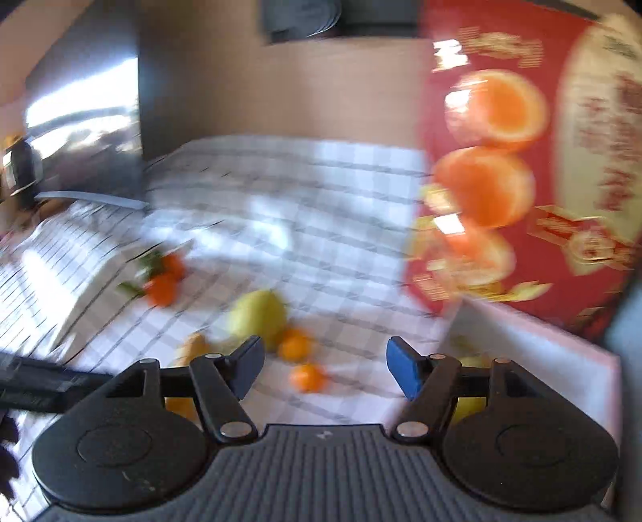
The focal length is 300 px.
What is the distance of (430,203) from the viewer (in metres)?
0.283

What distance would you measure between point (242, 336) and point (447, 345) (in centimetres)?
18.5

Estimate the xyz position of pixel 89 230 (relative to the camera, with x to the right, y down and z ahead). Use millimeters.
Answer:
(-432, -74, 430)

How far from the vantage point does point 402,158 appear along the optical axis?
1.107ft

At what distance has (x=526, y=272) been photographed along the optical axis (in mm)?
230

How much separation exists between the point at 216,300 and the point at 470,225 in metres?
0.299

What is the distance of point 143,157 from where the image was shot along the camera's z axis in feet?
1.129

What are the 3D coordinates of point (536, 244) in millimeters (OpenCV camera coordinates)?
(186, -23, 214)

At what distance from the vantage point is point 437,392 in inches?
2.85

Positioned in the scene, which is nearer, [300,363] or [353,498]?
[353,498]

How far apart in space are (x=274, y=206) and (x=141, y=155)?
0.207 metres

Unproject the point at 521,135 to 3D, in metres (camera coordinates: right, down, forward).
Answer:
(0.160, -0.108, 0.185)

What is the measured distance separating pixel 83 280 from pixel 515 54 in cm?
56.7

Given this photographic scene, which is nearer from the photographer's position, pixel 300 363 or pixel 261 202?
pixel 300 363

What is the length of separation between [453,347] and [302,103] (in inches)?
13.44

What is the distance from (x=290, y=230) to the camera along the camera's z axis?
380 millimetres

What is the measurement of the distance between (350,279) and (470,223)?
6.77 inches

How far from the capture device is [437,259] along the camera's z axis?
0.298 m

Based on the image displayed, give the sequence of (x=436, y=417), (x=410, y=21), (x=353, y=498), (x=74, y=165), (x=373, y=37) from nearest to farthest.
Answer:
(x=353, y=498) < (x=436, y=417) < (x=410, y=21) < (x=373, y=37) < (x=74, y=165)

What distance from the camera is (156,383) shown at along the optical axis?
66 millimetres

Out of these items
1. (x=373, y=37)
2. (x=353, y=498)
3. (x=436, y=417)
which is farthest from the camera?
(x=373, y=37)

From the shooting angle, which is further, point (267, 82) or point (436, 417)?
point (267, 82)

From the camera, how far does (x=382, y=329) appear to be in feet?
1.042
